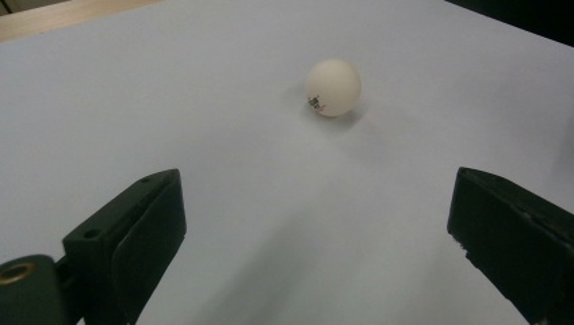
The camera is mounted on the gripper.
Before I do anything, I need to know how wide the white ball seen at (333,79) is. Use mm.
Answer: 37 millimeters.
